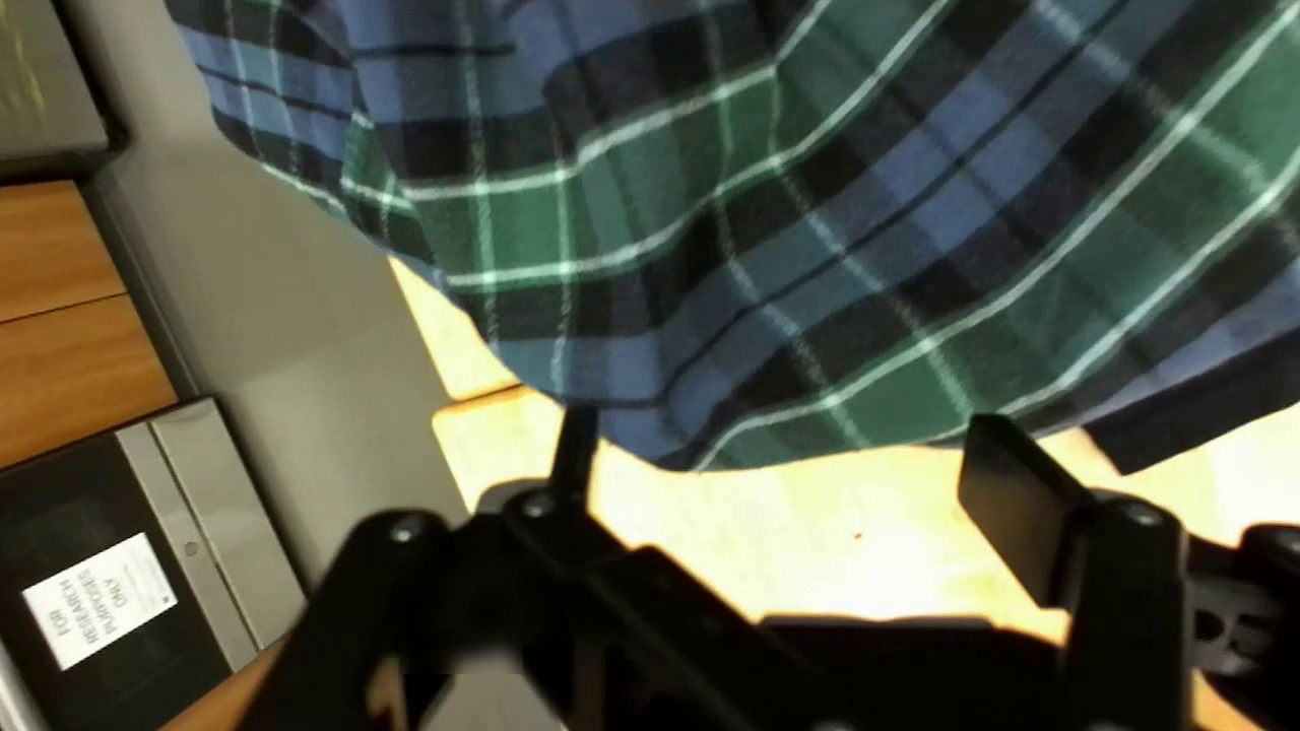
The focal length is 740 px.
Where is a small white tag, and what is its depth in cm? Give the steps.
Position in the image: (106, 595)
Edges: (83, 561), (120, 637)
Apparent span = √((120 - 83)² + (637 - 561)²) = 85 px
Physical span ≈ 22.2 cm
Depth = focal length · physical span / apparent span = 740 · 22.2 / 85 = 193.3 cm
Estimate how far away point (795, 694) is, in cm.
7.2
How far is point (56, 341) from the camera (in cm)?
205.1
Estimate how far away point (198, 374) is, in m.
2.39
